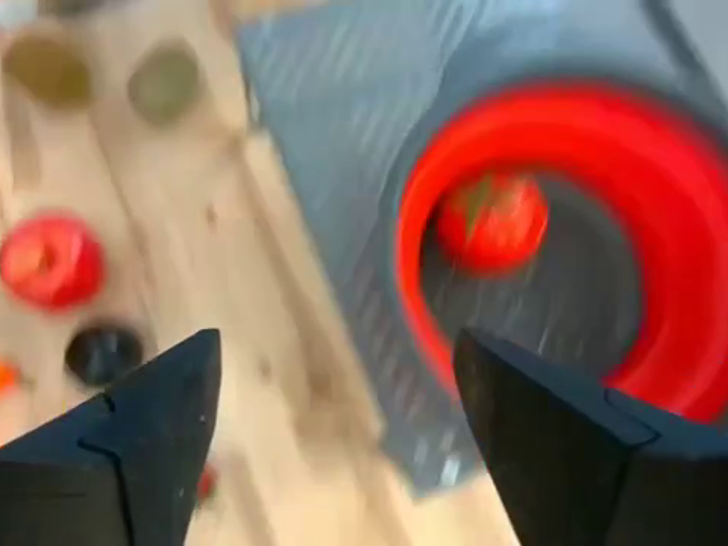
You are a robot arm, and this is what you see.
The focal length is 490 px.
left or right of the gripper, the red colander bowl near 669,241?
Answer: Right
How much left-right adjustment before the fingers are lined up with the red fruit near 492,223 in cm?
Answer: Right 8.9cm
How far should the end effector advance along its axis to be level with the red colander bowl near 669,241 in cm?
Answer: 15.9cm
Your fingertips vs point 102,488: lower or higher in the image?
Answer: Higher
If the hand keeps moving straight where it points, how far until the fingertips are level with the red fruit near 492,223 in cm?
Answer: 15.5cm
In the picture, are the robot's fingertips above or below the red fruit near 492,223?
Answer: Below
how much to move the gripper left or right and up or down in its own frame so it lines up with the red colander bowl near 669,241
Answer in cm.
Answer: Right 19.0cm; down 2.3cm
